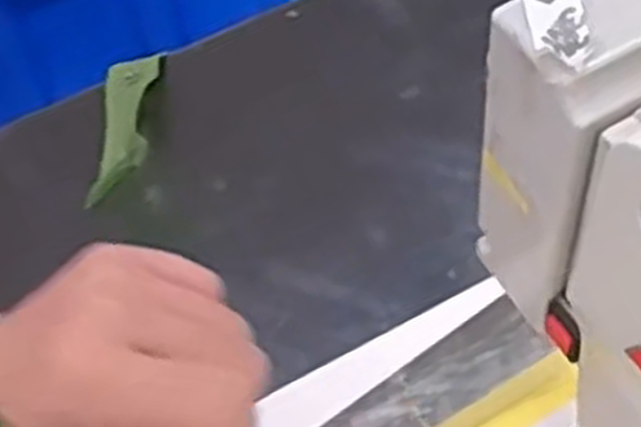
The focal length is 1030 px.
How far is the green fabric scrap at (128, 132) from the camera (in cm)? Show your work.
Opposite edges: (126, 61), (101, 202)
Actual size ≈ 8.1 cm
Size in the image = √((126 − 101)² + (202 − 61)²) = 143 px
Distance = focal length × actual size ÷ size in the image = 1030 × 8.1 ÷ 143 = 58.3 cm
